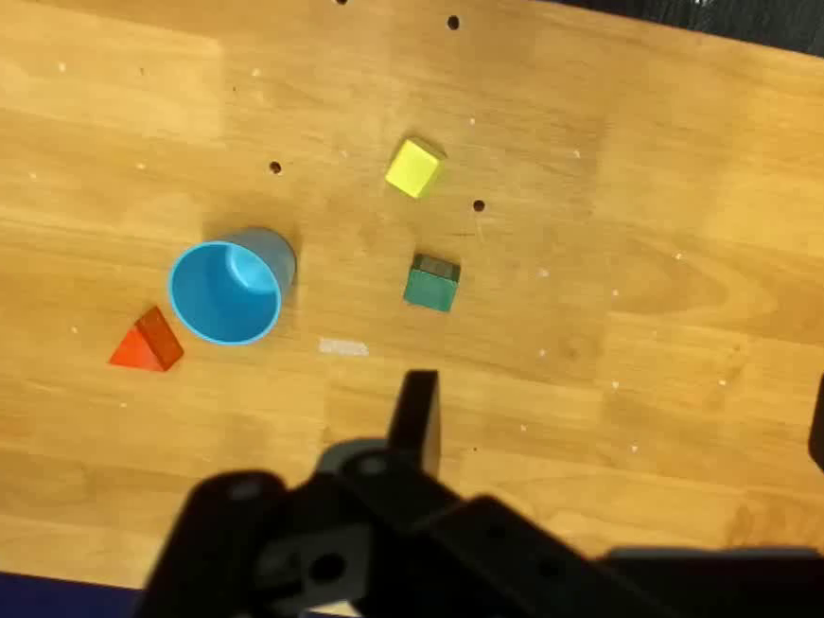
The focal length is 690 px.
If the red wedge were turned to face the dark green block at pixel (431, 283), would it be facing to the left or right in the photo?

right

To guard the dark green block at pixel (431, 283) against a sideways collision with the light blue cup, on which side of the dark green block at pixel (431, 283) should a bumper go, left or right?

left

Would the NumPy slice img[:, :img.shape[1] // 2] include the light blue cup?

yes

Using column numbers that increase to the right, is the column of the red wedge the smaller number compared with the yellow block at pixel (414, 169)?

yes

